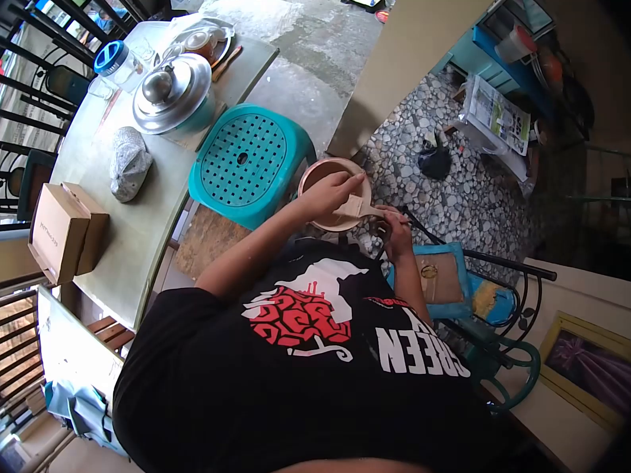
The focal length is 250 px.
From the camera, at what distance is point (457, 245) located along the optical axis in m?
1.047

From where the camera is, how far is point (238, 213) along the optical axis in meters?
0.597

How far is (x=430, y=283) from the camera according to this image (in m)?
0.975

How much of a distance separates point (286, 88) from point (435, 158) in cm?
113.8

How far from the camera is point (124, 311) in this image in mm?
681

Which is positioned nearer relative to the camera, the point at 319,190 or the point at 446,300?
the point at 319,190

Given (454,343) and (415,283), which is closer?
(415,283)

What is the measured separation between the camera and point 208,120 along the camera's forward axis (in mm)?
619

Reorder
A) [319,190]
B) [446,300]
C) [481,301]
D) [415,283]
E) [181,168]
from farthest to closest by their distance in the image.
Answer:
[446,300] > [481,301] > [181,168] > [415,283] > [319,190]

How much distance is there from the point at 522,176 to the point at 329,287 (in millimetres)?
1862

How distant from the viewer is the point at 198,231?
1087mm

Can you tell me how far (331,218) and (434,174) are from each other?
1337 millimetres

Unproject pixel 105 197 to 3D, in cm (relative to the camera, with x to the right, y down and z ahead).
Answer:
(-74.7, -13.6, 62.5)

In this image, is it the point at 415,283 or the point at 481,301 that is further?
the point at 481,301

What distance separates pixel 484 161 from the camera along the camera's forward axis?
1.625m

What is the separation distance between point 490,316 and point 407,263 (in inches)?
22.71

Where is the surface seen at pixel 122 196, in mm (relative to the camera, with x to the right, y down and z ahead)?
(-612, -125, 592)

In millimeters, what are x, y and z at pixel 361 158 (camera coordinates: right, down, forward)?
(296, -491, 1467)

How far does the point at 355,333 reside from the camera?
0.754 ft

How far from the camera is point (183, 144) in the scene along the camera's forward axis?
63.5cm

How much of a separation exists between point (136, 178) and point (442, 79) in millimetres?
2214

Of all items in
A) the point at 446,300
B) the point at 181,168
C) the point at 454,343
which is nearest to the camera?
the point at 181,168

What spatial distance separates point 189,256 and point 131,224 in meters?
0.459
